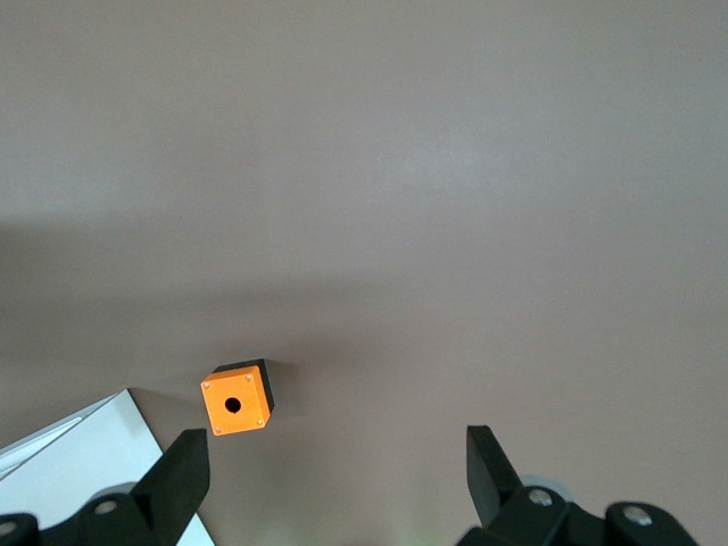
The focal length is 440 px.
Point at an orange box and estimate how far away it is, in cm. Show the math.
Position in the image: (236, 391)
Edges: (206, 405), (270, 390)
Span in pixels = √((270 - 206)² + (405 - 390)²) = 66 px
Real span ≈ 8.7 cm
Distance = focal length · real span / span in pixels = 440 · 8.7 / 66 = 58.0 cm
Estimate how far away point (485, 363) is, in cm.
63.6
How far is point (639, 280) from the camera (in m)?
0.61
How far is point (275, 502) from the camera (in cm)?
67.4
